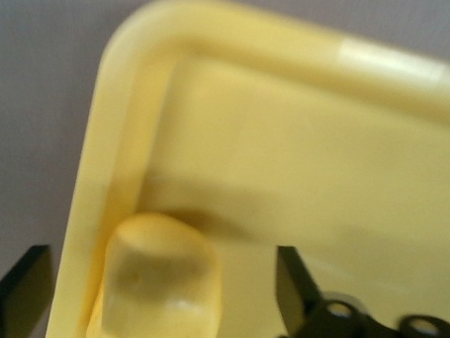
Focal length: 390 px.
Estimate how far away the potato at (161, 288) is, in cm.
19.2
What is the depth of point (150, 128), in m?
0.197
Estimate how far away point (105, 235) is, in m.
0.202
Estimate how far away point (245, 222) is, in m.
0.205
